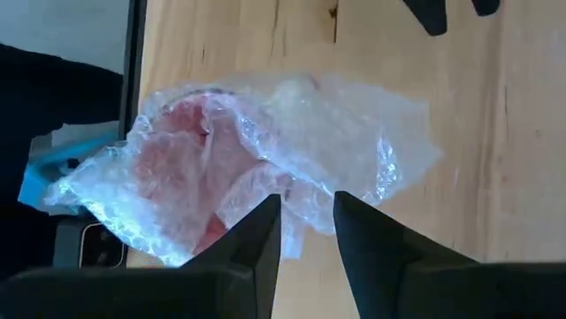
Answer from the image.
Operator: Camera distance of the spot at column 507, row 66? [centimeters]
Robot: 22.2 cm
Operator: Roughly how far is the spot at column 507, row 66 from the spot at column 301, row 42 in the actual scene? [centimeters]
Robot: 16.5 cm
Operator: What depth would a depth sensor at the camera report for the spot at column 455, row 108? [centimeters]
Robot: 22.8 cm
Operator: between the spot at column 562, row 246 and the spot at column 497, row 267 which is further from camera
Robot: the spot at column 562, row 246
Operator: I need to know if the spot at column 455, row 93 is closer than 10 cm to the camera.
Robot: nope
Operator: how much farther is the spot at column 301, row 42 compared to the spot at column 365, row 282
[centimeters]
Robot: 17.7 cm
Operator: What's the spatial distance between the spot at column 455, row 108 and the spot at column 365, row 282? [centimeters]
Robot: 20.6 cm
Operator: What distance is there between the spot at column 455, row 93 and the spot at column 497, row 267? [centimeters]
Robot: 23.2 cm
